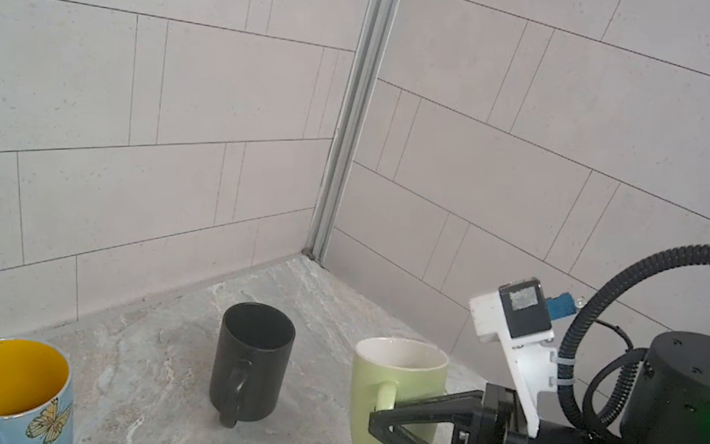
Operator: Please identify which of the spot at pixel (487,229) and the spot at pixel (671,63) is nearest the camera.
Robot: The spot at pixel (671,63)
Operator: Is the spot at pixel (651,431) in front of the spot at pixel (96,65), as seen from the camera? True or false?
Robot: True
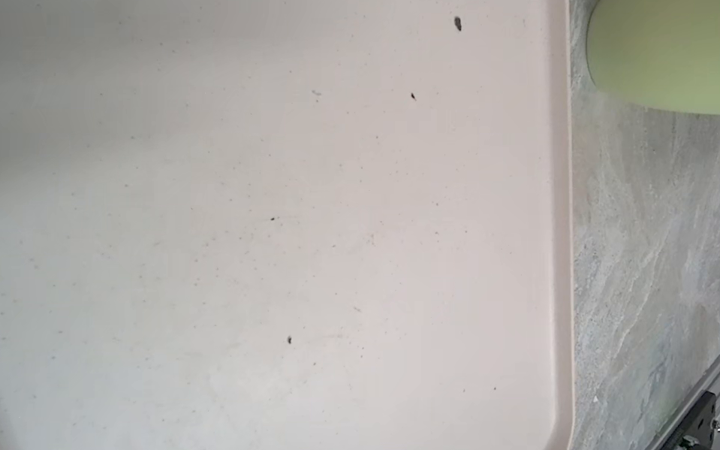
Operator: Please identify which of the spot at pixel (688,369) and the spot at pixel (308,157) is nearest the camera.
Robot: The spot at pixel (308,157)
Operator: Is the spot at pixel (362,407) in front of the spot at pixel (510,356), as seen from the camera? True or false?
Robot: True
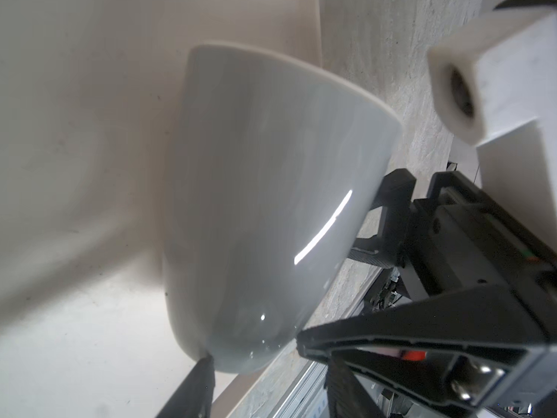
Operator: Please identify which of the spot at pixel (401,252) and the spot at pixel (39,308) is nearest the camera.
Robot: The spot at pixel (39,308)
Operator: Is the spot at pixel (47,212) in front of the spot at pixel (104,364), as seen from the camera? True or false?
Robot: True
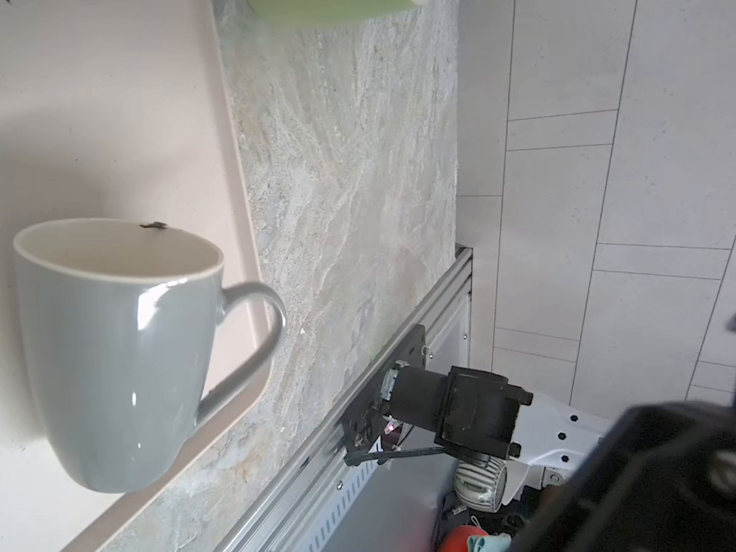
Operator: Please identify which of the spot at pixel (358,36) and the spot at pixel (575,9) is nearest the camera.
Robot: The spot at pixel (358,36)
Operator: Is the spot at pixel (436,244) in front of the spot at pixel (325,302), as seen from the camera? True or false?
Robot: False
